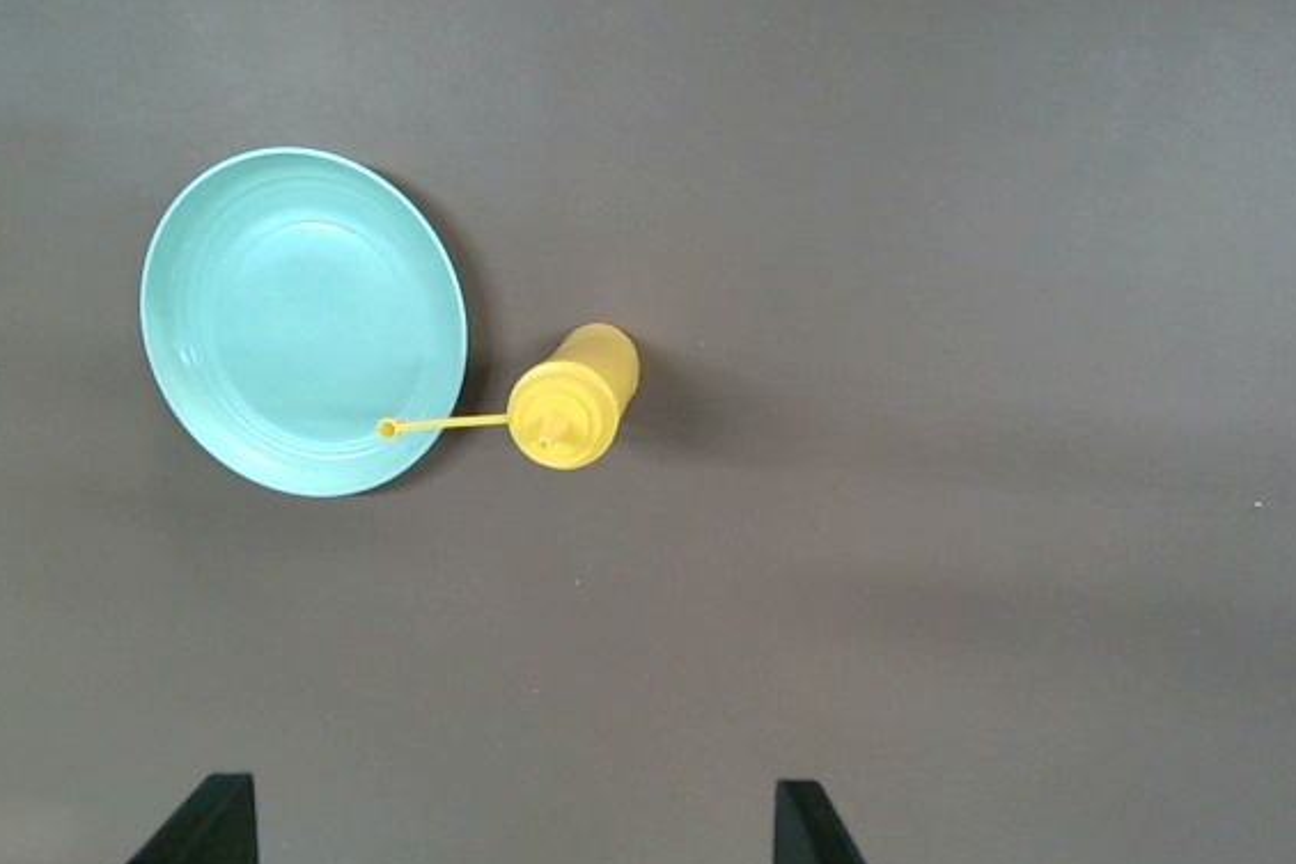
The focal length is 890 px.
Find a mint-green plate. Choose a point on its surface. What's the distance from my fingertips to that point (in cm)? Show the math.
Where the fingertips would meet: pixel (523, 798), depth: about 16.4 cm
Mint-green plate: pixel (303, 301), depth: about 52.3 cm
Forward = object depth - fingertip depth = 52.3 - 16.4 = 35.9 cm
Right of the fingertips: about -15.3 cm
Down from the fingertips: about -16.3 cm
Total distance = sqrt(forward^2 + right^2 + down^2) = sqrt(35.9^2 + (-15.3)^2 + (-16.3)^2) = 42.3 cm
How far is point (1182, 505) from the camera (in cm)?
48.4
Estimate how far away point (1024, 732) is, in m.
0.533
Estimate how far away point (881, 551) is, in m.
0.515
